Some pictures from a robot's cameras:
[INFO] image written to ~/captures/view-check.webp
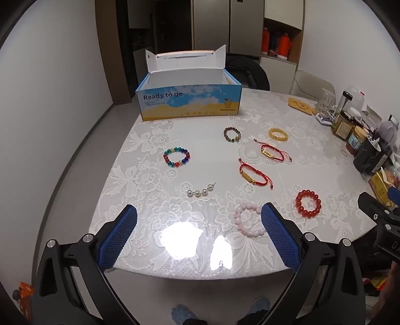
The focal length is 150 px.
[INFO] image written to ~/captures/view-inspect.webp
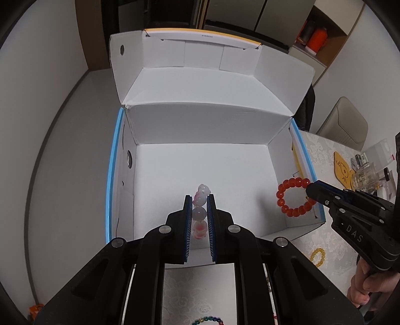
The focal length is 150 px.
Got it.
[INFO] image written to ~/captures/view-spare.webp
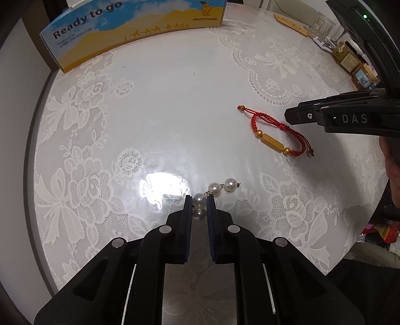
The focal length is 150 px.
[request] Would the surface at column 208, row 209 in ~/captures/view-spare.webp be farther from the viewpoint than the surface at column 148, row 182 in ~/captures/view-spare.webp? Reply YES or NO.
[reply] NO
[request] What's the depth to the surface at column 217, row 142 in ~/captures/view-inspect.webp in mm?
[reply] 348
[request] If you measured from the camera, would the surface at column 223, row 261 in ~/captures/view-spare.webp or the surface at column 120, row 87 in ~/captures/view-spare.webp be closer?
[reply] surface at column 223, row 261 in ~/captures/view-spare.webp
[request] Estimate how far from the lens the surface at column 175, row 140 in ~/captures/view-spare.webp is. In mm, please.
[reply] 148
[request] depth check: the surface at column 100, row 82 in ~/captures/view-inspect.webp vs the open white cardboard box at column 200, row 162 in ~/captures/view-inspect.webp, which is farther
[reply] surface at column 100, row 82 in ~/captures/view-inspect.webp
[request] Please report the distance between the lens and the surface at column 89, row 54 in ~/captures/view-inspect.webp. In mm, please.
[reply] 1224
